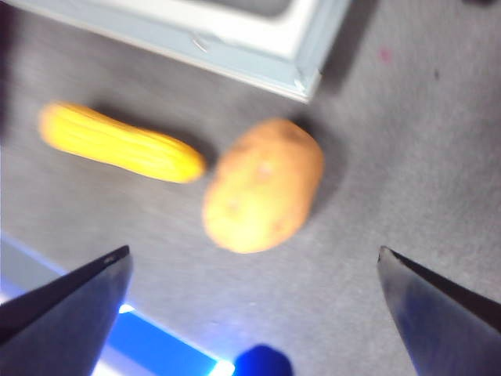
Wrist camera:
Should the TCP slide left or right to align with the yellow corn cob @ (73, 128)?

left

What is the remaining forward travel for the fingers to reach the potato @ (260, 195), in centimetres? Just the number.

7.5

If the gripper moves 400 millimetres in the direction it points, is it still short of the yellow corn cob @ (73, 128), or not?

No.

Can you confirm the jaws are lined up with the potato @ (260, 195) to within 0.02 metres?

Yes.

